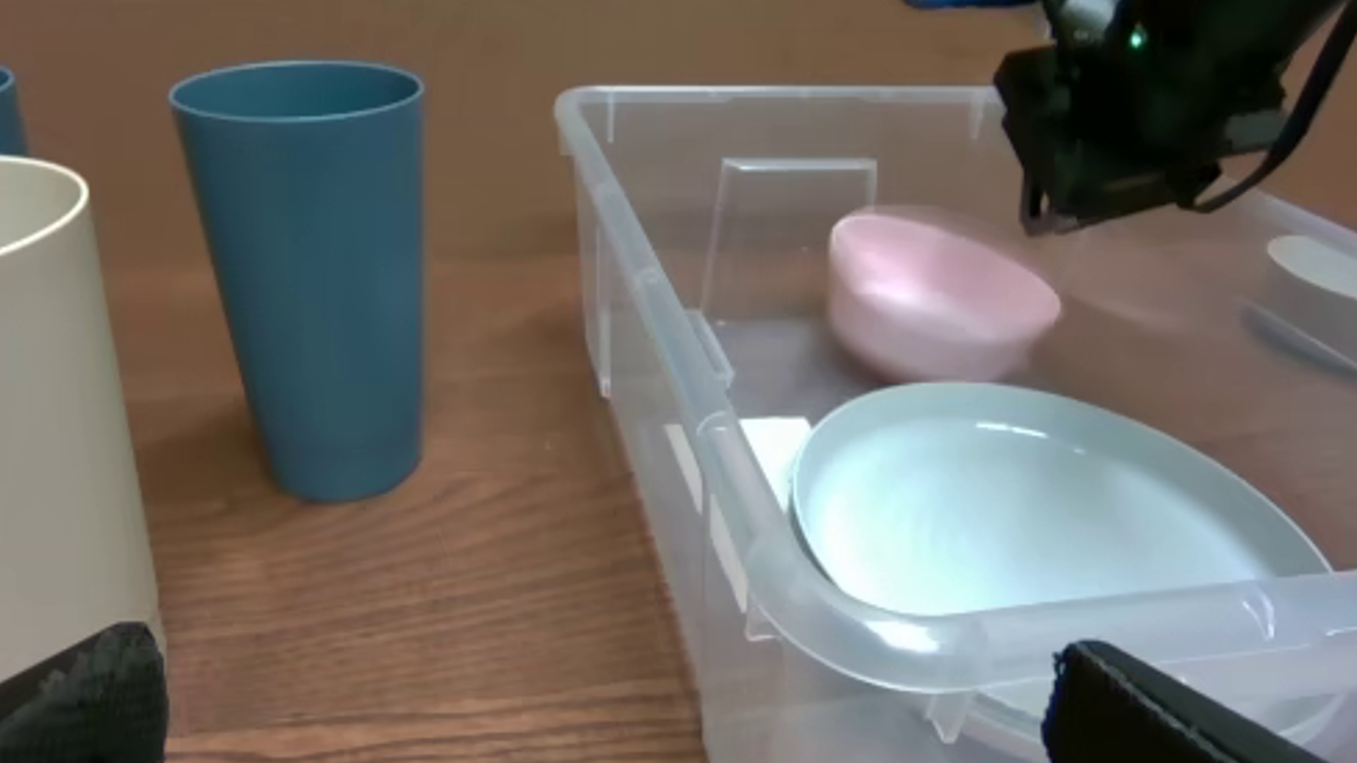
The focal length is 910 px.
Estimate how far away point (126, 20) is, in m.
0.51
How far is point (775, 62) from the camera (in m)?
0.58
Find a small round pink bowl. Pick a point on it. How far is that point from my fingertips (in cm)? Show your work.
Where the fingertips would meet: pixel (604, 671), depth ≈ 9.5 cm
Small round pink bowl: pixel (942, 298), depth ≈ 42.7 cm
Ahead = object depth − fingertip depth = 42.7 − 9.5 = 33.2 cm
Right of the fingertips ≈ 15.7 cm
Down from the fingertips ≈ -5.9 cm
Straight-line distance = √(ahead² + right² + down²) = √(33.2² + 15.7² + (-5.9)²) = 37.2 cm
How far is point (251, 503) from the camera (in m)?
0.38
